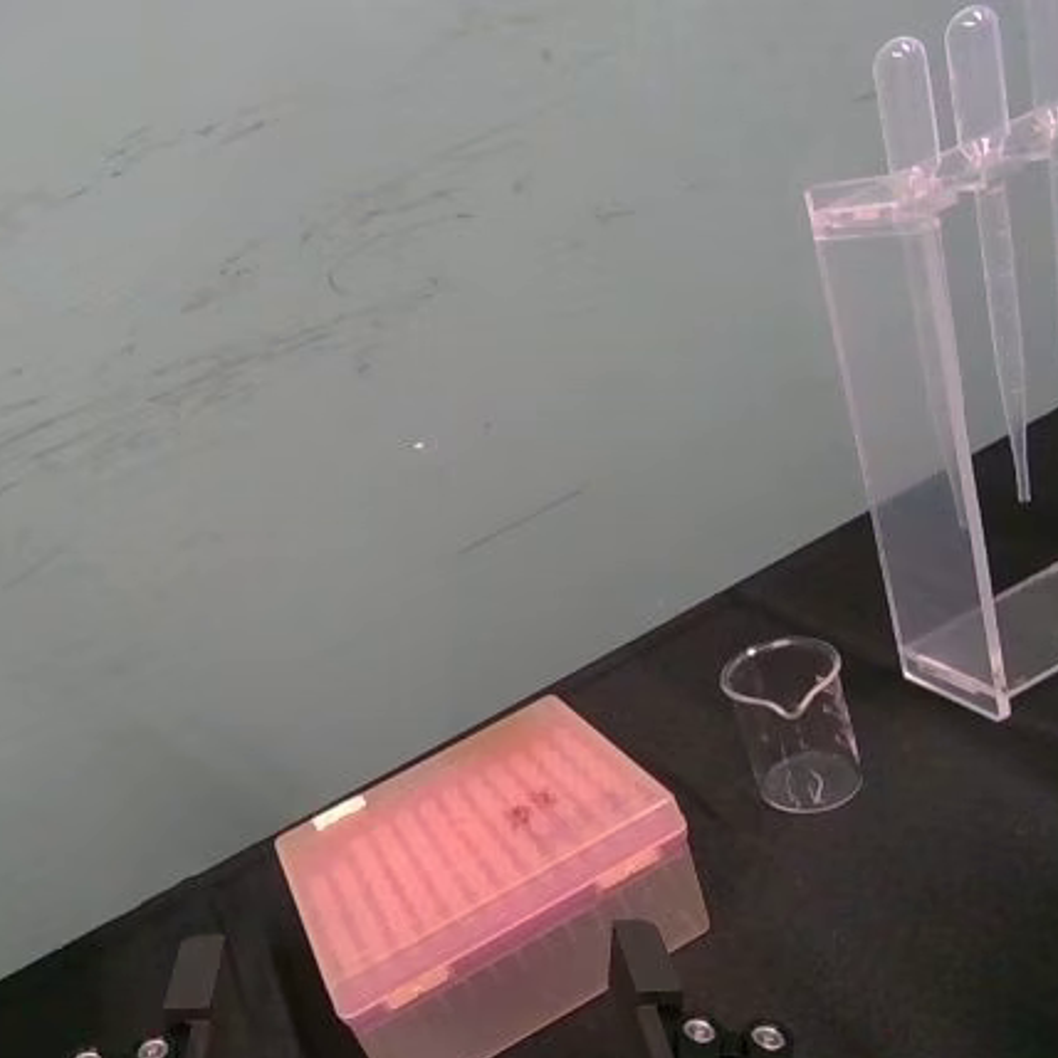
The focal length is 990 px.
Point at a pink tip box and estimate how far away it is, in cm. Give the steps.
Position in the image: (483, 871)
Endpoints: (324, 981), (674, 796)
Apparent span = √((674 − 324)² + (981 − 796)²) = 396 px
Actual span ≈ 11.6 cm
Distance = focal length × actual span / apparent span = 990 × 11.6 / 396 = 29.0 cm
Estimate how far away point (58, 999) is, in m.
0.435
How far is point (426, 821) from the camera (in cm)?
33.7
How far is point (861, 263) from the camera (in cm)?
30.1
